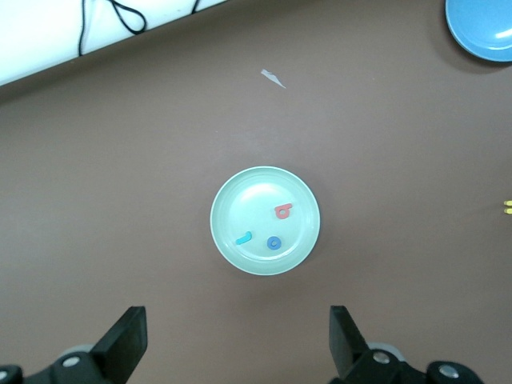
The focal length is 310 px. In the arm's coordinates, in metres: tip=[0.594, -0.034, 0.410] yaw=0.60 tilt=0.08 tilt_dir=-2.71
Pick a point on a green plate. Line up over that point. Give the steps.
Green plate: at (233, 197)
Going straight down, the gripper lands at: (271, 212)
Gap right in the image ≈ -0.070 m
Gap up in the image ≈ 0.029 m
Image right, in the arm's axes = (cos(yaw), sin(yaw)) = (cos(0.60), sin(0.60)) = (0.825, 0.565)
Image up, in the arm's axes = (-sin(yaw), cos(yaw)) = (-0.565, 0.825)
Move = gap right × image right + gap up × image up = -0.070 × (0.825, 0.565) + 0.029 × (-0.565, 0.825) = (-0.074, -0.016) m
Target = tip + move = (0.594, -0.034) + (-0.074, -0.016) = (0.520, -0.050) m
Distance to move = √((-0.074)² + (-0.016)²) = 0.076 m
Lined up before moving (within 0.02 m)? 0.076 ≥ 0.02, so no
